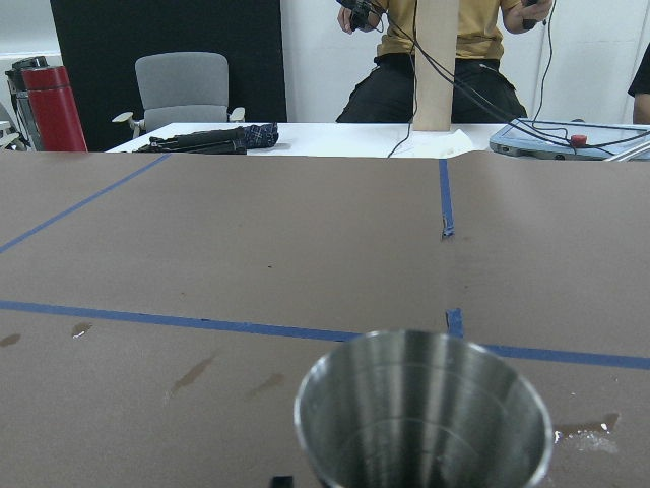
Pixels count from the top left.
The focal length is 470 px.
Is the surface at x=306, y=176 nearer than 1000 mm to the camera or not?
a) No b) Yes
b
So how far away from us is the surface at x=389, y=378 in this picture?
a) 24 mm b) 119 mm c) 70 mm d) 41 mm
b
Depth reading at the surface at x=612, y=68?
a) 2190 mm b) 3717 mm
a
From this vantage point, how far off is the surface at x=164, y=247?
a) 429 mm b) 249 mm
a
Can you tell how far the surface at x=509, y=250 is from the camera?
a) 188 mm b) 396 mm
b
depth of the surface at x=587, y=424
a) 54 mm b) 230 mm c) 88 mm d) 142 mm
b
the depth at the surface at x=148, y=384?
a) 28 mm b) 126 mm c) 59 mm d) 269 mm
d
